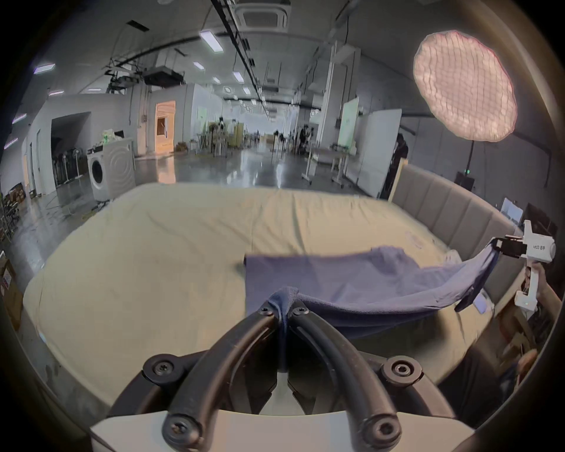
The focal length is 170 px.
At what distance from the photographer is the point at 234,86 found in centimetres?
536.5

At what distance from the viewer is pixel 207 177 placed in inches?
114.02

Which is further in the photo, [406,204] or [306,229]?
[406,204]

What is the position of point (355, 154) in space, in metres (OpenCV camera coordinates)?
(1.696, -1.685, 3.474)

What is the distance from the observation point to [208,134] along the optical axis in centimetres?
521.0

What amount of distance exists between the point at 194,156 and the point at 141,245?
5487 mm

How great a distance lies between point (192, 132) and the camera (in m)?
5.143

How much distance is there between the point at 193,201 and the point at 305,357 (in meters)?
0.838

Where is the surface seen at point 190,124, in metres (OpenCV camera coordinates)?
(-3.507, -3.895, 5.001)

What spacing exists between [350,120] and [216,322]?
4.546 m

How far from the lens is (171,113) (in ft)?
15.379

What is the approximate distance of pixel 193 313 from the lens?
29.0cm

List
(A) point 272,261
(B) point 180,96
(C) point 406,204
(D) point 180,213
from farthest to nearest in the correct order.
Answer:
(B) point 180,96
(C) point 406,204
(D) point 180,213
(A) point 272,261

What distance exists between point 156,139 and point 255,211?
7467 millimetres

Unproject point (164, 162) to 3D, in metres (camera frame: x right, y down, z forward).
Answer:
(-3.526, -1.920, 3.949)

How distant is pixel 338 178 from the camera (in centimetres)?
382.5

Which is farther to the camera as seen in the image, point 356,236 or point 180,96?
point 180,96

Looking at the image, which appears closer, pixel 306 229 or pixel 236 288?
pixel 236 288

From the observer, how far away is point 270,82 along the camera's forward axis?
5479 mm

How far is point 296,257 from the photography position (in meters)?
0.488

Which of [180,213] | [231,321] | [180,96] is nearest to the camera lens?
[231,321]

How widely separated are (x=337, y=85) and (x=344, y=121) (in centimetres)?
222.1

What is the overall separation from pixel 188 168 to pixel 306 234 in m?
3.878
